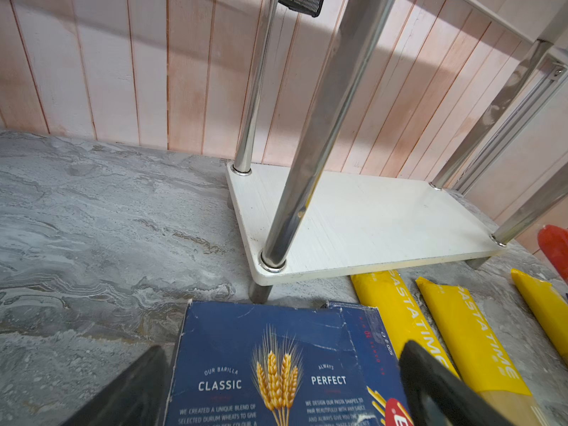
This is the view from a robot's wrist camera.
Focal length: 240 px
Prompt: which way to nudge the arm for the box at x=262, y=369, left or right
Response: left

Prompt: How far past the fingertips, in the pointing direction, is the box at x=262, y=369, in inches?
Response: 1.6 inches

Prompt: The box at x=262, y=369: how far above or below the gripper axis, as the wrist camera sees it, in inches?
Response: down by 3.0 inches

